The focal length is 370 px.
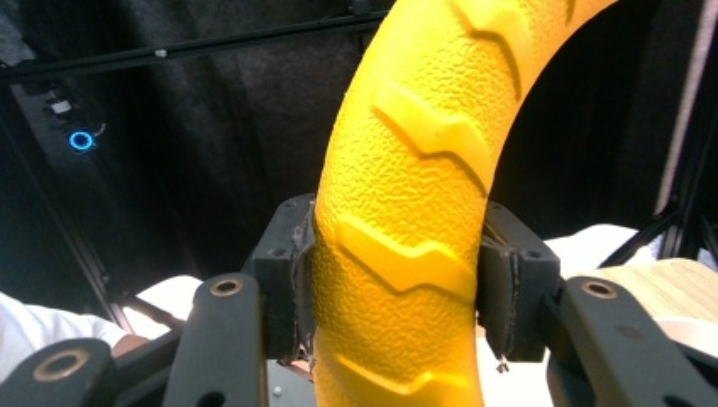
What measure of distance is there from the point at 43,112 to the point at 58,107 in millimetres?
44

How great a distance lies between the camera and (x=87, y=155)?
1.193 m

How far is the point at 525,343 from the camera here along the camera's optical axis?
78mm

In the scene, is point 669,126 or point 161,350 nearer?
point 161,350

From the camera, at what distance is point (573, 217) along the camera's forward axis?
143.7cm

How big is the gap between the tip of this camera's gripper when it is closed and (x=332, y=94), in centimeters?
111.0

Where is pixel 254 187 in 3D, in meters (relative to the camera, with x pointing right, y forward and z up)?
(-0.353, 1.255, 0.053)

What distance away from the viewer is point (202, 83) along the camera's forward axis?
109.9 cm

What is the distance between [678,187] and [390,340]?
1542 mm

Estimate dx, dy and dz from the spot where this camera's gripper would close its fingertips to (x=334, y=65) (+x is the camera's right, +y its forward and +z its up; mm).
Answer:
(-82, 1017, 429)

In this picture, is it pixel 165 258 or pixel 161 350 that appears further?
pixel 165 258

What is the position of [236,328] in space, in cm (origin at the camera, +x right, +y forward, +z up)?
(-2.0, 6.1, -2.1)

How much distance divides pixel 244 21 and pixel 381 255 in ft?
3.656

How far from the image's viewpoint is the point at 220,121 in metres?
1.152

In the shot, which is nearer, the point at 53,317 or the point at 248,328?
the point at 248,328

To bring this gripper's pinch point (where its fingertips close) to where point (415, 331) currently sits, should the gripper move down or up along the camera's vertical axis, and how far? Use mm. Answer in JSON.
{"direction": "down", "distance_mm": 21}

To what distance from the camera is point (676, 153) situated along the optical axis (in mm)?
1223

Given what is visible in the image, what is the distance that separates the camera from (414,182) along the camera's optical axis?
0.075 m

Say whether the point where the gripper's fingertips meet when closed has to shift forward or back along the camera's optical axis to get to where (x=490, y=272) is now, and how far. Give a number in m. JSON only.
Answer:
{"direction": "back", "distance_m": 0.031}

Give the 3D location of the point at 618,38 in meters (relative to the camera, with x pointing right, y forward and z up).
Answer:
(0.826, 1.158, 0.522)

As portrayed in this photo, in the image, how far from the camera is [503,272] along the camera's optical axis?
7.7 centimetres

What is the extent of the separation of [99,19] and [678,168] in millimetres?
1864

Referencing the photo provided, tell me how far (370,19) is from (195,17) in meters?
0.482

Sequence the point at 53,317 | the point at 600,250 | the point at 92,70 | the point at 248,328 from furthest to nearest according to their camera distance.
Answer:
the point at 600,250 → the point at 92,70 → the point at 53,317 → the point at 248,328

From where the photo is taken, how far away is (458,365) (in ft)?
0.268

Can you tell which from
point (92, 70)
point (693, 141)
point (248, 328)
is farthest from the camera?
point (693, 141)

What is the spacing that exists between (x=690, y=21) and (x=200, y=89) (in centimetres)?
147.2
